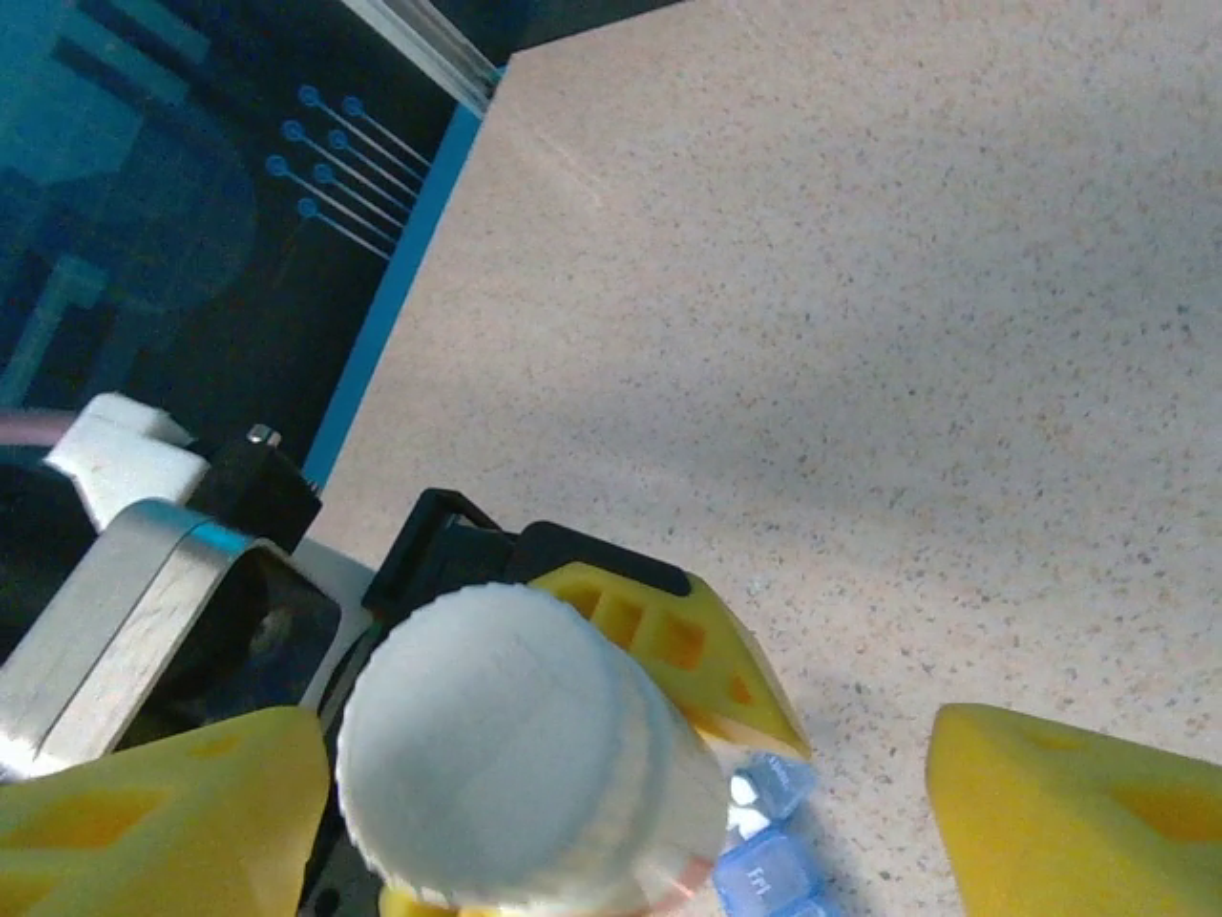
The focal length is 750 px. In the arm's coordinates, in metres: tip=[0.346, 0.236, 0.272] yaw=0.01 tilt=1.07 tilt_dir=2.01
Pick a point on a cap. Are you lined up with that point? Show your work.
Cap: pixel (501, 742)
Going straight down, the gripper lands at: (624, 744)
Offset right in the image ≈ -0.009 m
Offset up in the image ≈ 0.000 m
Image right, in the arm's axes = (cos(yaw), sin(yaw)) = (cos(0.01), sin(0.01)) = (1.000, 0.010)
Image up, in the arm's axes = (-sin(yaw), cos(yaw)) = (-0.010, 1.000)
Move = offset right × image right + offset up × image up = -0.009 × (1.000, 0.010) + 0.000 × (-0.010, 1.000) = (-0.009, 0.000) m
Target = tip + move = (0.346, 0.236) + (-0.009, 0.000) = (0.337, 0.236) m
Length of the move = √((-0.009)² + 0.000²) = 0.009 m
Lined up (within 0.02 m)? 0.009 < 0.02, so yes
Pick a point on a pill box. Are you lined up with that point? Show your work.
Pill box: pixel (768, 872)
Going straight down, the gripper lands at: (624, 744)
Offset right in the image ≈ -0.106 m, after correcting for the viewing angle (in raw pixels, the point is right of the landing spot)
Offset up in the image ≈ -0.023 m
Image right, in the arm's axes = (cos(yaw), sin(yaw)) = (cos(0.01), sin(0.01)) = (1.000, 0.010)
Image up, in the arm's axes = (-sin(yaw), cos(yaw)) = (-0.010, 1.000)
Move = offset right × image right + offset up × image up = -0.106 × (1.000, 0.010) + (-0.023) × (-0.010, 1.000) = (-0.106, -0.024) m
Target = tip + move = (0.346, 0.236) + (-0.106, -0.024) = (0.240, 0.212) m
Length of the move = √((-0.106)² + (-0.024)²) = 0.109 m
Lined up (within 0.02 m)? 0.109 ≥ 0.02, so no
